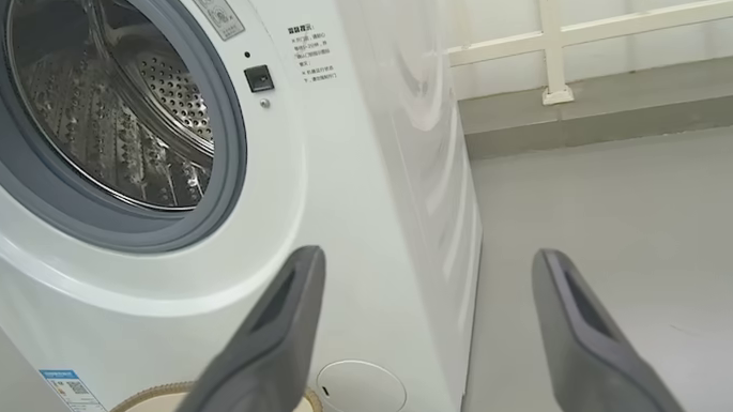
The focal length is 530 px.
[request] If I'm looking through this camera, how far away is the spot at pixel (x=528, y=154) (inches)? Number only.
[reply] 47.1
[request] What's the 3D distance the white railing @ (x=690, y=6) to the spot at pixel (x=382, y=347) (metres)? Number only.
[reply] 0.979
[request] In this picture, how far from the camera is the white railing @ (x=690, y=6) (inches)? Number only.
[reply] 40.5
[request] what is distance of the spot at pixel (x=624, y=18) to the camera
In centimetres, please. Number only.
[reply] 108.2
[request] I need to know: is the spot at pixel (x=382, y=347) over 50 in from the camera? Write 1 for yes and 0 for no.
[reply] 0
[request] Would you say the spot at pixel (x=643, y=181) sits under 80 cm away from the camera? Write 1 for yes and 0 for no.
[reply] 0
